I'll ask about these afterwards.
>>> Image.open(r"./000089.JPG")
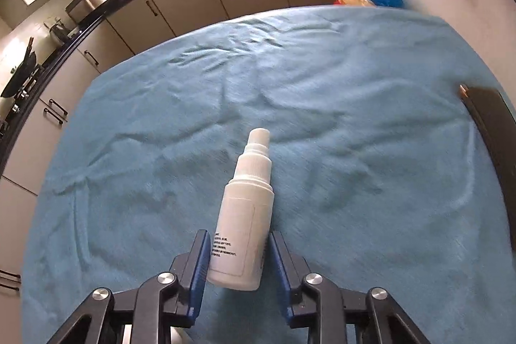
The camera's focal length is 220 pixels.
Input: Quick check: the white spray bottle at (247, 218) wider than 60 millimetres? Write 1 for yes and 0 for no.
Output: 0
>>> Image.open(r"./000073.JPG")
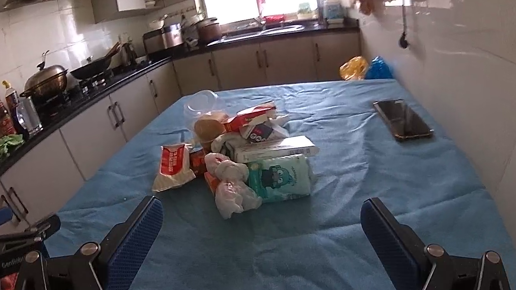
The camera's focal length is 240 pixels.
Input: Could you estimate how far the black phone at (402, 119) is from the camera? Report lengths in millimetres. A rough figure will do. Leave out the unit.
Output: 411
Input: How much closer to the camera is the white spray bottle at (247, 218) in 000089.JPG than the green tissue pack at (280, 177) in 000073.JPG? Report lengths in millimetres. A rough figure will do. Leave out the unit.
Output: 178
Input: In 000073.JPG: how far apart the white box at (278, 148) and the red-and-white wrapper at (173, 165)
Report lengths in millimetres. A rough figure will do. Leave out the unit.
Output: 171
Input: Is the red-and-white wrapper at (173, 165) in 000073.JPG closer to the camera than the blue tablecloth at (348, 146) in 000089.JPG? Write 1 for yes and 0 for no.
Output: 0
